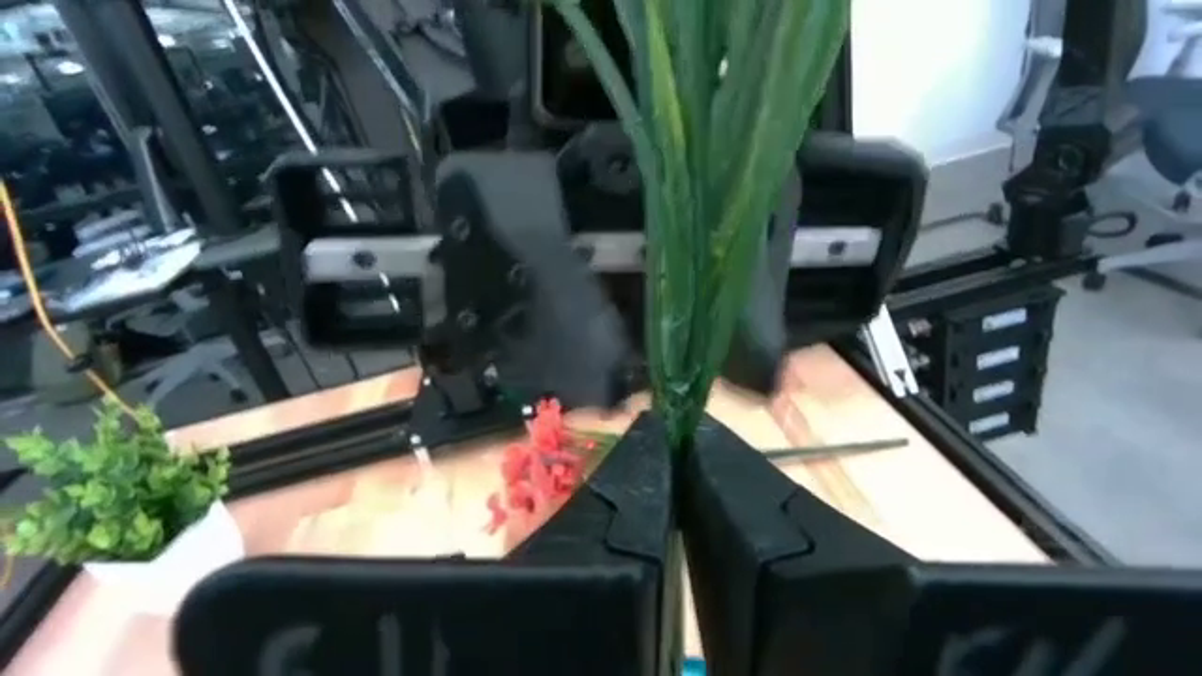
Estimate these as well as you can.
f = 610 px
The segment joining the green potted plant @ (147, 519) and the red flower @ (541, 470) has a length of 27.4 cm.
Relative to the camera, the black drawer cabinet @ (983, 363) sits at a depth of 64.1 cm.
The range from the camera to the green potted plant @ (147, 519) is 41.2 cm.
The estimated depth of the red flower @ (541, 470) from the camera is 48.6 cm.
